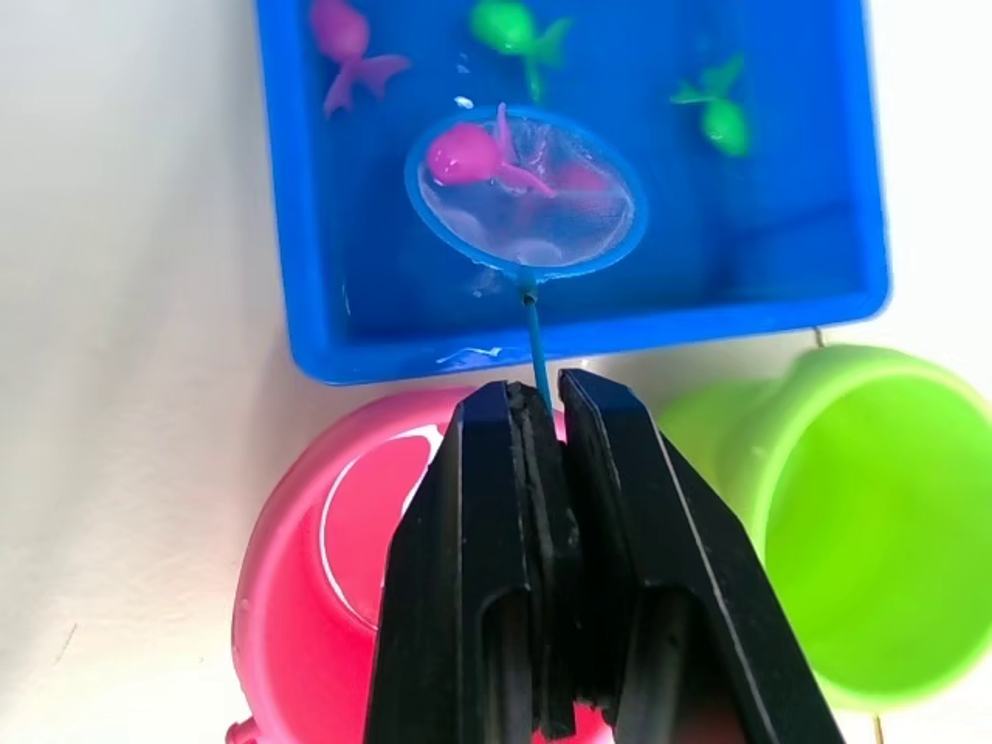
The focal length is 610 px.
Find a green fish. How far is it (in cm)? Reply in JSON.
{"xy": [521, 33], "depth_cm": 22.4}
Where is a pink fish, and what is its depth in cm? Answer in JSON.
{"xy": [464, 157], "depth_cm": 18.4}
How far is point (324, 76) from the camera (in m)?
0.22
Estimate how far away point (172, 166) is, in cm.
21.3
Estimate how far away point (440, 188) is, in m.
0.18
